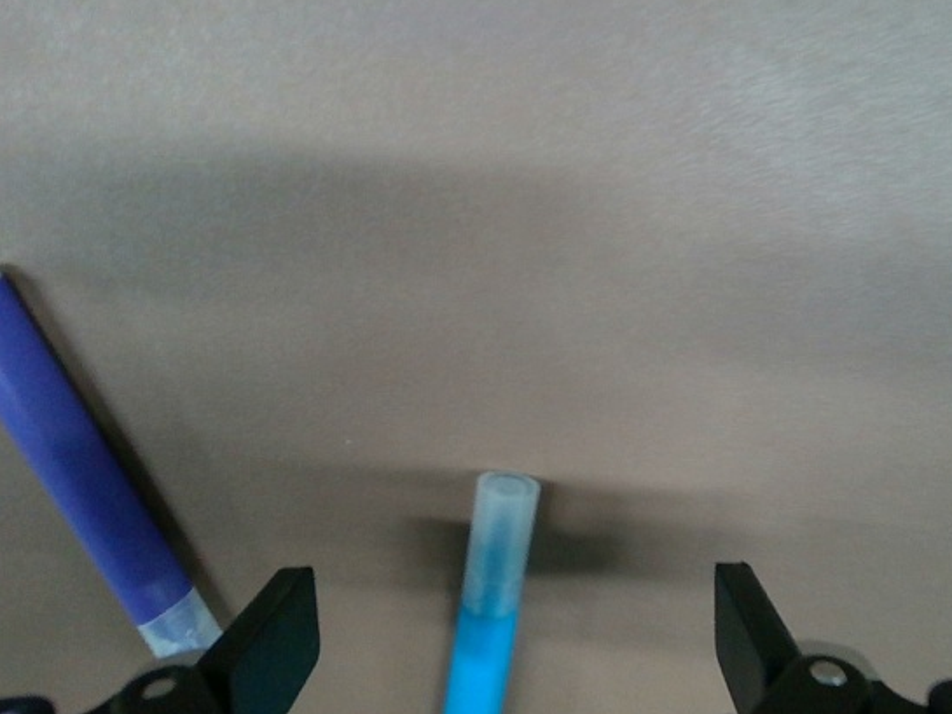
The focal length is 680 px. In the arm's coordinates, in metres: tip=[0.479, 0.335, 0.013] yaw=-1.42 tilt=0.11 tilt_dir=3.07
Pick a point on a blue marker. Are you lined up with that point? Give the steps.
Blue marker: pixel (489, 610)
Spot straight below the gripper: (519, 554)
Error right in the picture ≈ -0.007 m
Error up in the picture ≈ -0.015 m
Picture right, in the arm's axes = (cos(yaw), sin(yaw)) = (cos(-1.42), sin(-1.42)) = (0.150, -0.989)
Picture up, in the arm's axes = (-sin(yaw), cos(yaw)) = (0.989, 0.150)
Move = error right × picture right + error up × picture up = -0.007 × (0.150, -0.989) + (-0.015) × (0.989, 0.150) = (-0.016, 0.005) m
Target = tip + move = (0.479, 0.335) + (-0.016, 0.005) = (0.463, 0.340) m
Distance to move = √((-0.016)² + 0.005²) = 0.017 m
Lined up (within 0.02 m)? 0.017 < 0.02, so yes
